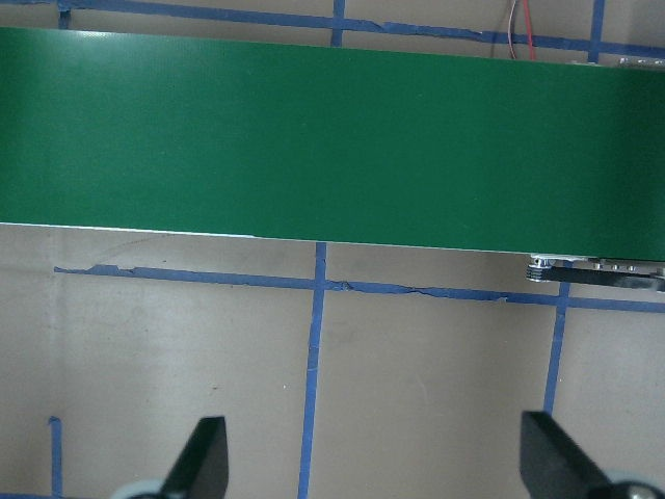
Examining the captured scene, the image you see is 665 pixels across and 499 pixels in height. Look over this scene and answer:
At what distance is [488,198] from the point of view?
1.269 ft

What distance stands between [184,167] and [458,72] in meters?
0.226

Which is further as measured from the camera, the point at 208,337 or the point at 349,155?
the point at 208,337

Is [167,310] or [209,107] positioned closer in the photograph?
[209,107]

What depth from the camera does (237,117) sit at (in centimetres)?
37.6

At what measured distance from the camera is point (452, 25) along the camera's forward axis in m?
0.438

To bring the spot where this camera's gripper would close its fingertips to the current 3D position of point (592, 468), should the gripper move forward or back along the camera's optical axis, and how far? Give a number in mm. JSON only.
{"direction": "back", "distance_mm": 48}

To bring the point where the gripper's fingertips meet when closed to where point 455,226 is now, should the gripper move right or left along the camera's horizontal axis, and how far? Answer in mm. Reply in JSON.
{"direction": "right", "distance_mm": 85}

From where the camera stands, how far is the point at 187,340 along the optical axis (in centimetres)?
46.9

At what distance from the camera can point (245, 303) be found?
46.6 cm

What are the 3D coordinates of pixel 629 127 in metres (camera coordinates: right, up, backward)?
(0.234, 0.097, -0.383)

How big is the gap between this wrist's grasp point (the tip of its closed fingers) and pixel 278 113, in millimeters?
276

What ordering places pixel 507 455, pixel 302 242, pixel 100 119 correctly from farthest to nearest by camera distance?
pixel 507 455, pixel 302 242, pixel 100 119

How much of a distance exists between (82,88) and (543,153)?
1.193 feet

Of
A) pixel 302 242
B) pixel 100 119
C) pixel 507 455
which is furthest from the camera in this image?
pixel 507 455

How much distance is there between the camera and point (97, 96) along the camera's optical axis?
0.372 meters

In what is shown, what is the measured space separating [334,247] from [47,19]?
329 millimetres

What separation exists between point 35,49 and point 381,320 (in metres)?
0.368

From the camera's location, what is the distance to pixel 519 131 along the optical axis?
0.382 meters

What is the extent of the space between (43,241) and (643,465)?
0.639 metres

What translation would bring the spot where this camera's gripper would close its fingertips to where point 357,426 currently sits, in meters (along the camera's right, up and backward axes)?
(0.012, -0.120, -0.324)

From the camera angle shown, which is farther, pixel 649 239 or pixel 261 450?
pixel 261 450

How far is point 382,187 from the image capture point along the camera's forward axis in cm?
38.3

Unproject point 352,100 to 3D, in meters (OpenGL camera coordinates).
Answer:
(0.014, 0.116, -0.376)

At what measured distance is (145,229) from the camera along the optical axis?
1.249ft

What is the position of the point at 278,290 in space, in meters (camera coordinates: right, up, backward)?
(-0.054, -0.039, -0.465)

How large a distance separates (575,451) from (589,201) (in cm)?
32.0
